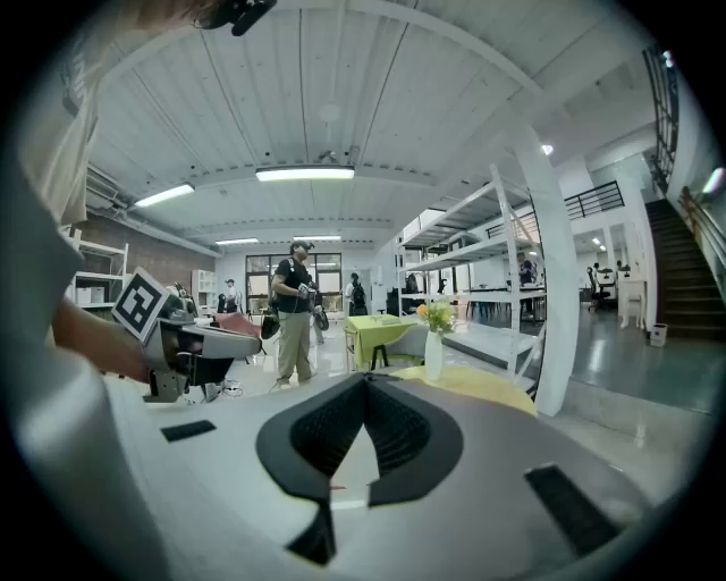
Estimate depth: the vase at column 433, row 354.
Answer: 2.2 ft
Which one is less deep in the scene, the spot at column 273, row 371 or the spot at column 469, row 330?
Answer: The spot at column 469, row 330
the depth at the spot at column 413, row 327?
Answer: 4.8 ft
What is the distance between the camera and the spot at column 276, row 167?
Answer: 5.3 ft
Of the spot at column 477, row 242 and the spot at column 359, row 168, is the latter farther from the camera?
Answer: Yep
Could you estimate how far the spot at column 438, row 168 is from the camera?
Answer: 7.2 ft
